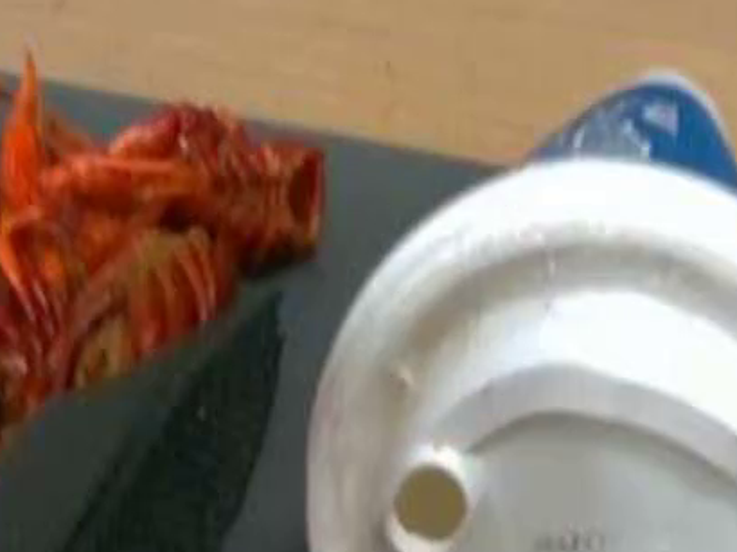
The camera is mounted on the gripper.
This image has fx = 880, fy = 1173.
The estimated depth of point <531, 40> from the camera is 34.5 centimeters.
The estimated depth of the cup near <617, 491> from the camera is 10.5 centimeters.
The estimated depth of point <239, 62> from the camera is 34.1 centimeters.
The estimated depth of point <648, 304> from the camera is 10.3 centimeters.
